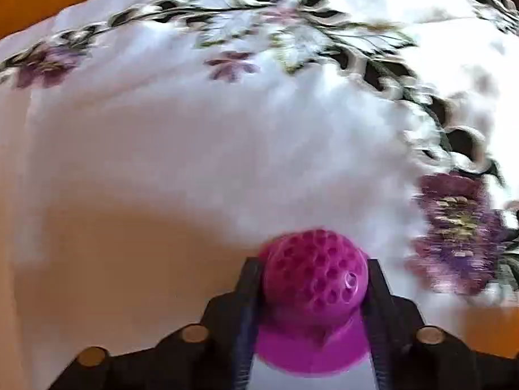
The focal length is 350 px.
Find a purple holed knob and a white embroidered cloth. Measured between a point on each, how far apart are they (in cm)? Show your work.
Purple holed knob: pixel (314, 272), depth ≈ 9.6 cm
White embroidered cloth: pixel (97, 191), depth ≈ 13.8 cm
Gap across the image ≈ 10.1 cm
Depth gap = 13.8 - 9.6 = 4.2 cm
Distance = sqrt(gap across the image^2 + depth gap^2) = sqrt(10.1^2 + 4.2^2) = 10.9 cm
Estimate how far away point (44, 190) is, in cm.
13.4
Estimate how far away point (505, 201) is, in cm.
15.1
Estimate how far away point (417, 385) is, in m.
0.064
